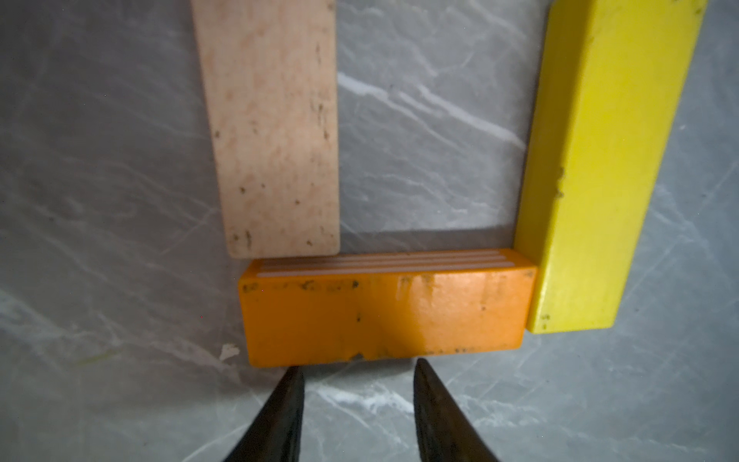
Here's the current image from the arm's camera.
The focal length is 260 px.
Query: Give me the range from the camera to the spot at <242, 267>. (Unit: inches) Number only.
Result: 3.3
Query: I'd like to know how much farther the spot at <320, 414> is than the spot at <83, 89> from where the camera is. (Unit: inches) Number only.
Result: 1.4
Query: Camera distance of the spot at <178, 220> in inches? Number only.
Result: 3.0
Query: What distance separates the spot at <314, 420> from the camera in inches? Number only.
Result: 4.0
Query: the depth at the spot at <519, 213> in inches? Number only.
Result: 3.4
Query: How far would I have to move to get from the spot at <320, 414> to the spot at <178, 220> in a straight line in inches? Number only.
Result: 3.3
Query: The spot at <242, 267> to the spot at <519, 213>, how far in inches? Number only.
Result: 3.6
